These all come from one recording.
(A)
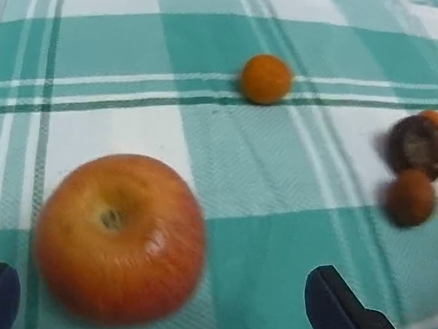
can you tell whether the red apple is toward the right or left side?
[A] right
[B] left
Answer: B
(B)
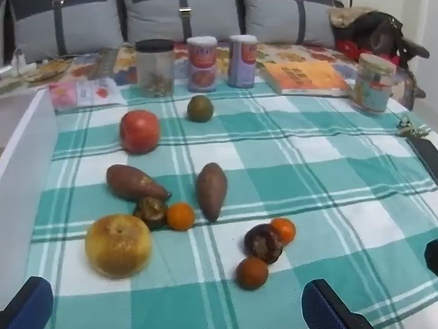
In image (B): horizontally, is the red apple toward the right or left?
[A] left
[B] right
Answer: A
